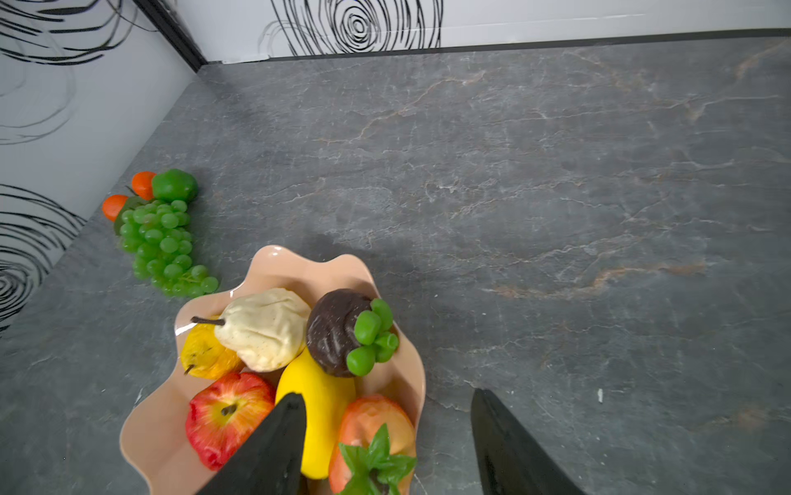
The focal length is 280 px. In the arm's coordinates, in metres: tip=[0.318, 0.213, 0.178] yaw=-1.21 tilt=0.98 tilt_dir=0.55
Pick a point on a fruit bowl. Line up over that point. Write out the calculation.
Fruit bowl: at (155, 444)
Spot straight below the gripper: (424, 403)
Error right in the image ≈ -0.229 m
Error up in the image ≈ -0.027 m
Image right, in the arm's axes = (cos(yaw), sin(yaw)) = (cos(-1.21), sin(-1.21)) = (0.353, -0.936)
Image up, in the arm's axes = (-sin(yaw), cos(yaw)) = (0.936, 0.353)
Move = error right · image right + error up · image up = -0.229 · (0.353, -0.936) + (-0.027) · (0.936, 0.353) = (-0.106, 0.205) m
New position = tip + move = (0.318, 0.213) + (-0.106, 0.205) = (0.212, 0.418) m
Length of the move = √((-0.106)² + 0.205²) = 0.231 m
Already lined up (within 0.02 m)? 0.231 ≥ 0.02, so no
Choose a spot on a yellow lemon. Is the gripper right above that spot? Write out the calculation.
Yellow lemon: at (328, 392)
Spot straight below the gripper: (424, 403)
Error right in the image ≈ -0.072 m
Error up in the image ≈ 0.008 m
Image right, in the arm's axes = (cos(yaw), sin(yaw)) = (cos(-1.21), sin(-1.21)) = (0.353, -0.936)
Image up, in the arm's axes = (-sin(yaw), cos(yaw)) = (0.936, 0.353)
Move = error right · image right + error up · image up = -0.072 · (0.353, -0.936) + 0.008 · (0.936, 0.353) = (-0.018, 0.070) m
New position = tip + move = (0.318, 0.213) + (-0.018, 0.070) = (0.300, 0.283) m
Length of the move = √((-0.018)² + 0.070²) = 0.072 m
Lined up (within 0.02 m)? 0.072 ≥ 0.02, so no
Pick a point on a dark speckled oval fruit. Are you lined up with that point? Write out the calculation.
Dark speckled oval fruit: at (336, 312)
Spot straight below the gripper: (424, 403)
Error right in the image ≈ -0.054 m
Error up in the image ≈ 0.055 m
Image right, in the arm's axes = (cos(yaw), sin(yaw)) = (cos(-1.21), sin(-1.21)) = (0.353, -0.936)
Image up, in the arm's axes = (-sin(yaw), cos(yaw)) = (0.936, 0.353)
Move = error right · image right + error up · image up = -0.054 · (0.353, -0.936) + 0.055 · (0.936, 0.353) = (0.032, 0.070) m
New position = tip + move = (0.318, 0.213) + (0.032, 0.070) = (0.350, 0.283) m
Length of the move = √(0.032² + 0.070²) = 0.077 m
Lined up (within 0.02 m)? 0.077 ≥ 0.02, so no
